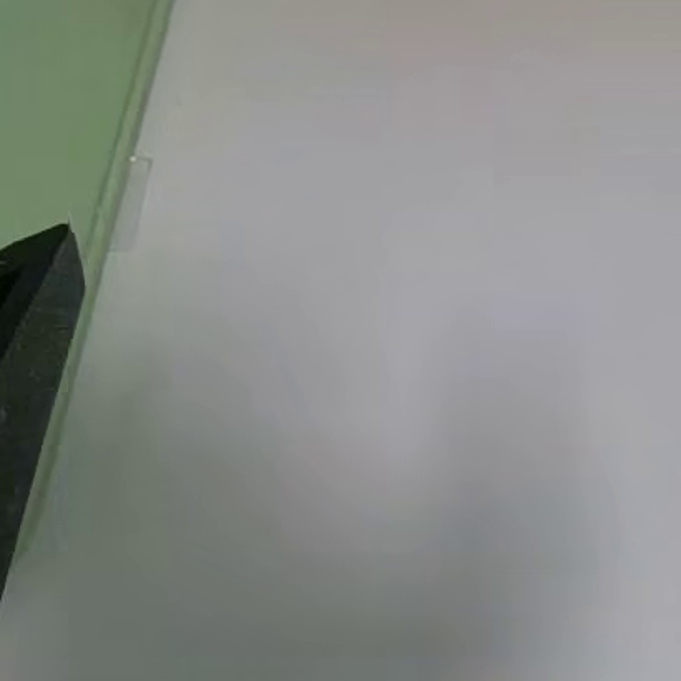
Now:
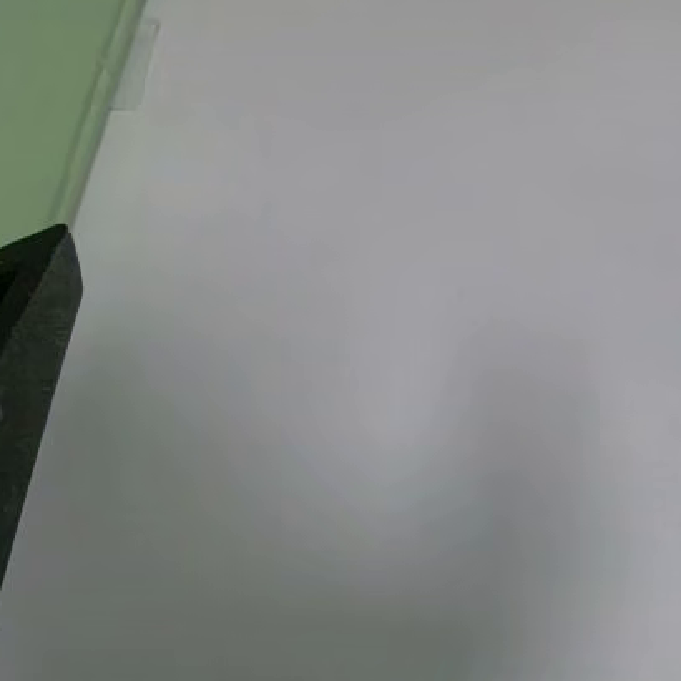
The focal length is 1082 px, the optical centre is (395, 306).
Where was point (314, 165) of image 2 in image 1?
[307, 295]
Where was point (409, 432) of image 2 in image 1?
[409, 562]
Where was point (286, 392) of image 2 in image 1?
[288, 528]
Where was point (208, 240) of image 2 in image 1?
[207, 377]
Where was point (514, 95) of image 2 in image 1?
[497, 213]
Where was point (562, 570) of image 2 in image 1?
out of view
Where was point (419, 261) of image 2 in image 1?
[412, 388]
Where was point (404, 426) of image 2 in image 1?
[404, 555]
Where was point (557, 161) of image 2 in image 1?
[542, 278]
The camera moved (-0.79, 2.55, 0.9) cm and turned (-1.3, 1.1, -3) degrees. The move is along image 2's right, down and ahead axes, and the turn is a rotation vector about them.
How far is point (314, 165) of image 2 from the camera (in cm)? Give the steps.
Match in image 1: (307, 295)
Lens distortion: small
With the camera's turn undone = (307, 295) rotated by (1.3, -1.1, 3) degrees = (287, 265)
Disparity in y = 265 - 165 = 100 px
Pixels from centre = 265 - 306 = -41 px
Depth = (focal length * move down - pixels from centre * move ahead) / disparity = (1082 * 2.55 - (-41) * 0.9) / 100 = (2759.1 - (-36.9)) / 100 = 2796 / 100 = 28.0 cm
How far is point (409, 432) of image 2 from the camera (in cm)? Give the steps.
Match in image 1: (409, 562)
Lens distortion: small
With the camera's turn undone = (409, 562) rotated by (1.3, -1.1, 3) degrees = (376, 536)
Disparity in y = 536 - 432 = 104 px
Pixels from centre = 536 - 306 = 230 px
Depth = (focal length * move down - pixels from centre * move ahead) / disparity = (1082 * 2.55 - 230 * 0.9) / 104 = (2759.1 - 207) / 104 = 2552.1 / 104 = 24.5 cm
